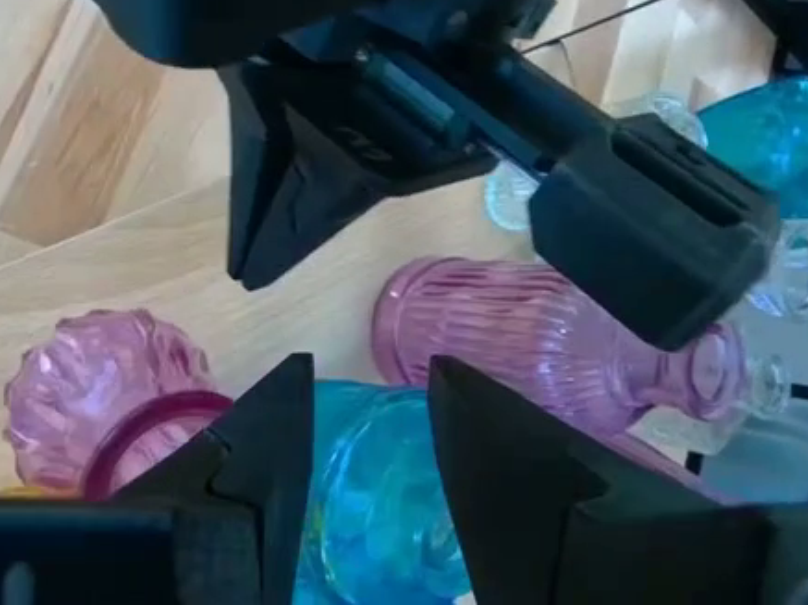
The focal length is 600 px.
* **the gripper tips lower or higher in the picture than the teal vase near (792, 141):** lower
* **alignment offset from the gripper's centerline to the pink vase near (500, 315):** 5.0 cm right; 2.8 cm down
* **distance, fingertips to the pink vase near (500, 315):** 11.0 cm
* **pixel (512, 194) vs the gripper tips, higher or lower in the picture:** higher
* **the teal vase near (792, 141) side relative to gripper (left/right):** right
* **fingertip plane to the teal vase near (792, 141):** 25.7 cm
